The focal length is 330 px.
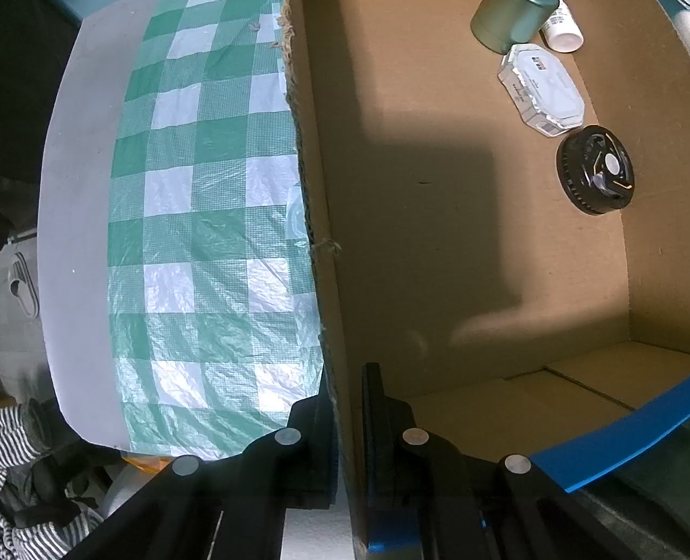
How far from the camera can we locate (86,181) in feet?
0.580

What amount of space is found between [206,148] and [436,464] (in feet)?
0.647

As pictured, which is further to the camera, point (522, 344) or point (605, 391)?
point (522, 344)

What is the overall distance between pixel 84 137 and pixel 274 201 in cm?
17.0

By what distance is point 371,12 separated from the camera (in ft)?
0.582

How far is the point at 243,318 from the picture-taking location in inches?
7.08

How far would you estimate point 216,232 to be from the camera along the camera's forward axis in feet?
0.588

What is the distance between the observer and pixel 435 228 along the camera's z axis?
180mm

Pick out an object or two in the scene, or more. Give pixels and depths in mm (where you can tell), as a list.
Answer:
- green tin (513, 10)
- small white bottle (562, 32)
- white octagonal case (540, 83): 160 mm

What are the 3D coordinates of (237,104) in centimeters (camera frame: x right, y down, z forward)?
(-6.7, -10.9, 17.9)

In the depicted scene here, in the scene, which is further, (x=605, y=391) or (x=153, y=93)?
(x=153, y=93)

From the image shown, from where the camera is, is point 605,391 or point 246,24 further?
point 246,24

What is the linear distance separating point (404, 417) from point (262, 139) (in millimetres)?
166

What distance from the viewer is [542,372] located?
0.176 m

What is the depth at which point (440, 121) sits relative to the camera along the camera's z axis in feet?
0.589

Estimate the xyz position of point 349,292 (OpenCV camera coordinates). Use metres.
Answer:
(0.002, 0.007, 0.179)

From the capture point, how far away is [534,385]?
0.526 feet

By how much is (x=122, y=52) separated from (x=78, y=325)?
0.713 ft
